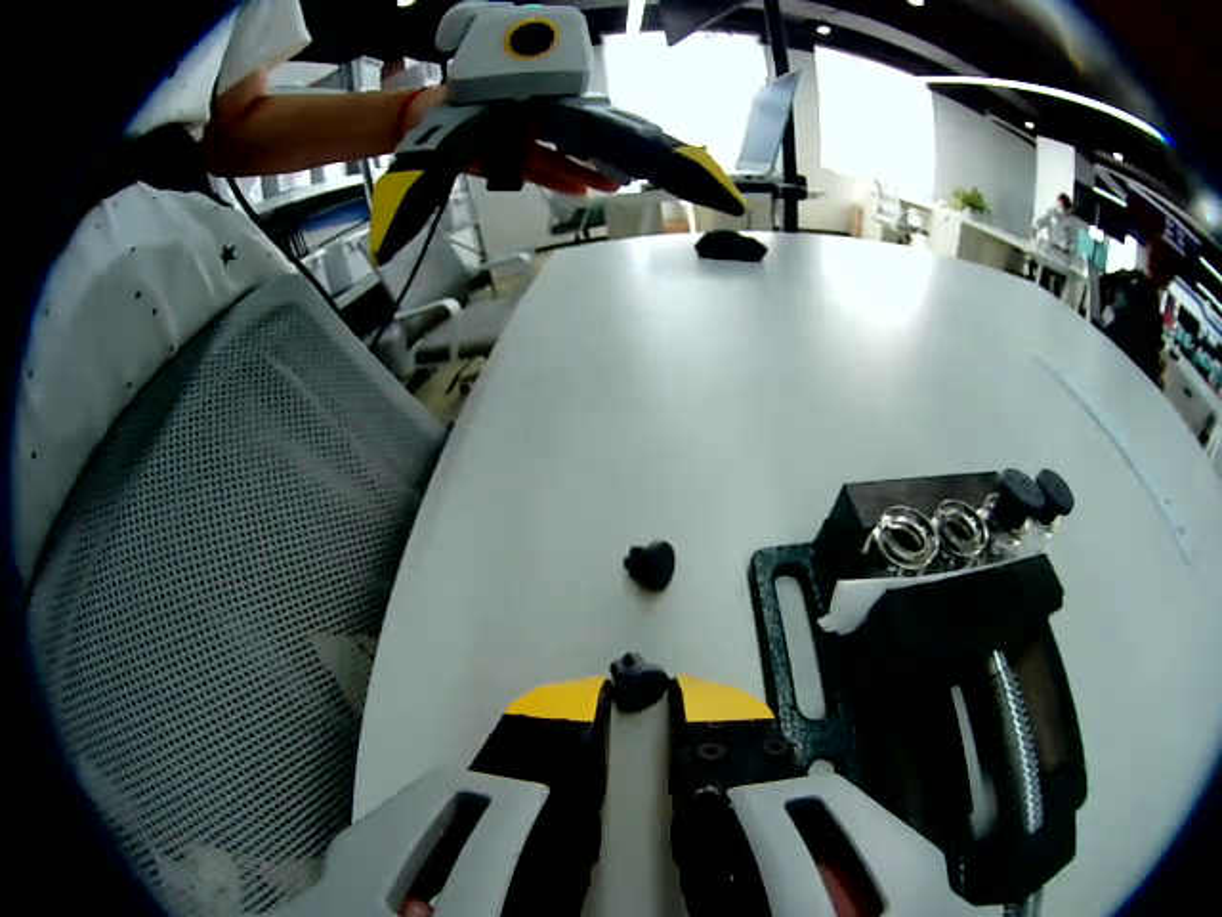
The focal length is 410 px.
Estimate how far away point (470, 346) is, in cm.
121.9
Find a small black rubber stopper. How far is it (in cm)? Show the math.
Pixel: (652, 564)
Endpoints: (625, 566), (674, 566)
Span in the image = 674 - 625 = 49 px
Physical span ≈ 1.9 cm
Depth = focal length · physical span / span in the image = 410 · 1.9 / 49 = 15.9 cm
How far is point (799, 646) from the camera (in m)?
0.126
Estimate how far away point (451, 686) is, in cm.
13.1
